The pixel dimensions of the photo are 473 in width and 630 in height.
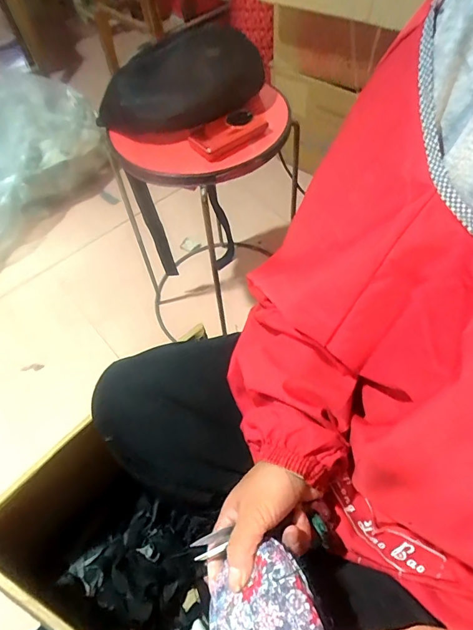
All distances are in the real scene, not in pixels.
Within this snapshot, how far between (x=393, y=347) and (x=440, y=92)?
0.180m

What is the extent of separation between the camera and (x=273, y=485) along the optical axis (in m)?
0.335

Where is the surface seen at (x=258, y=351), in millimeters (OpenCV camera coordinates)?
(22, 38, 420)

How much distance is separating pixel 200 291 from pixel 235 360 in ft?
2.092

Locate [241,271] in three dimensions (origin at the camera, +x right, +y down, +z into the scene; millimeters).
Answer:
(14, -118, 1094)

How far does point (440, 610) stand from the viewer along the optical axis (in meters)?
0.327

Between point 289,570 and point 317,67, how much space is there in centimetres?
115.8

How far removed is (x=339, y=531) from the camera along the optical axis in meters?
0.378

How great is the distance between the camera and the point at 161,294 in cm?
104.0

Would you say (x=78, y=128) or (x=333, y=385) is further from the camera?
(x=78, y=128)

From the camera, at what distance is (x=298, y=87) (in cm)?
106.2

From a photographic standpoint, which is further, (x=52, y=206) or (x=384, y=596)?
(x=52, y=206)

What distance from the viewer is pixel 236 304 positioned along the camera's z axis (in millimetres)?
1085

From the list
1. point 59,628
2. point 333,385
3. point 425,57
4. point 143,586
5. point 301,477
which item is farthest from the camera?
point 143,586

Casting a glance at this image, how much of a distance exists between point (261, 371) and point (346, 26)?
108.0cm

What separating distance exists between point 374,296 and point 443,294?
4.5cm

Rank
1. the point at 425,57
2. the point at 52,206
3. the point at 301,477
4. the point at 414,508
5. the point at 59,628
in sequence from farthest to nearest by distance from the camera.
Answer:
1. the point at 52,206
2. the point at 59,628
3. the point at 301,477
4. the point at 414,508
5. the point at 425,57

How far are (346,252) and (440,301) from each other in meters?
0.073

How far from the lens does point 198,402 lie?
503 millimetres

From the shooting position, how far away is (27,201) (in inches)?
47.02

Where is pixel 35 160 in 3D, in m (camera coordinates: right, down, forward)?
(-0.582, -0.448, 1.169)

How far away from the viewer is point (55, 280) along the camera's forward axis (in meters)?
1.193

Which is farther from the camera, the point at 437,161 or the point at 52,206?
the point at 52,206
